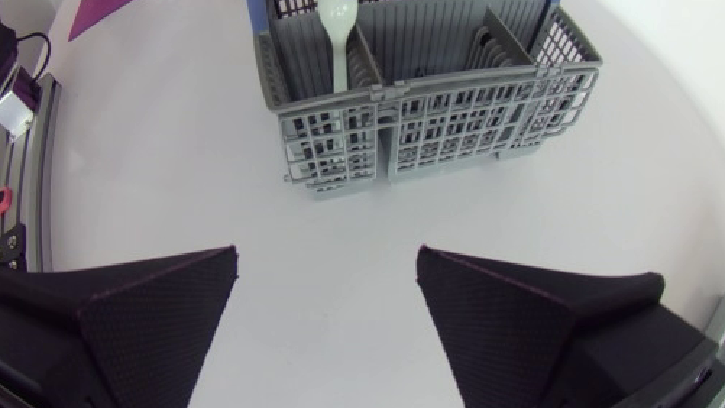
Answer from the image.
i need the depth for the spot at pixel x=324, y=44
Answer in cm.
~20.9 cm

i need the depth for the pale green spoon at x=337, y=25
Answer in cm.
~18.1 cm

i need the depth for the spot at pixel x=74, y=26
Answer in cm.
~40.6 cm

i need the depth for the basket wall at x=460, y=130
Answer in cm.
~21.5 cm

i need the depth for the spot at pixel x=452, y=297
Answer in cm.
~9.6 cm

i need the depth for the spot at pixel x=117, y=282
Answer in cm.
~5.0 cm

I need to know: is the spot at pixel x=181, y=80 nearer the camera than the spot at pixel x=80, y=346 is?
no

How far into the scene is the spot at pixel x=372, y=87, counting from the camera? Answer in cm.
~16.1 cm

